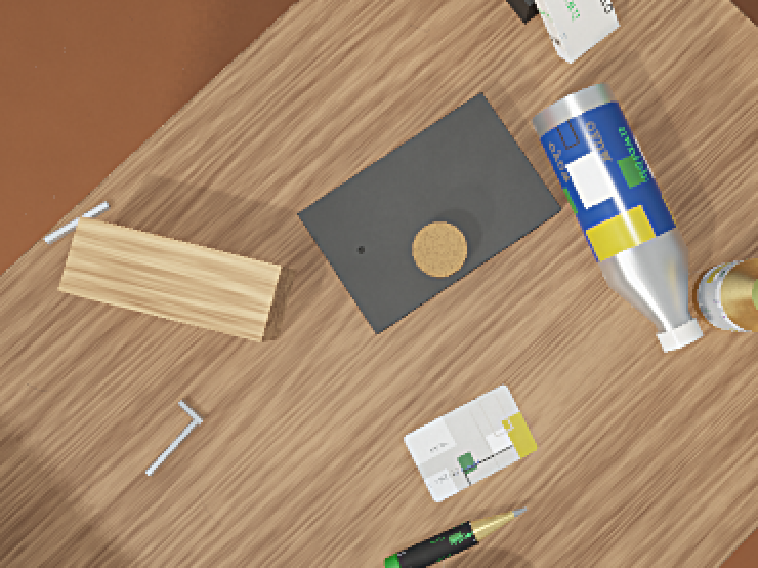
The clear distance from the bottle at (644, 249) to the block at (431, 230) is 0.7 centimeters.
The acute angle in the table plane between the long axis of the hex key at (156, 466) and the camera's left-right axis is 47°.
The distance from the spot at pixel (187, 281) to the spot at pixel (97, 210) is 11.4 centimeters.
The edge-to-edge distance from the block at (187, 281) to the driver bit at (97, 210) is 0.9 centimeters.
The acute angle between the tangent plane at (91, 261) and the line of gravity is 90°.
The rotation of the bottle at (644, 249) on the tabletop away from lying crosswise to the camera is 66°.
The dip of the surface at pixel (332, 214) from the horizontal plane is 0°.
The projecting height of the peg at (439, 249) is 1.8 centimeters.
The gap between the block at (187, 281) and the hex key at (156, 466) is 5.8 centimeters.
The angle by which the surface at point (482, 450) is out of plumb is 90°.
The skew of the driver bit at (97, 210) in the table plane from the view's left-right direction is 31°.
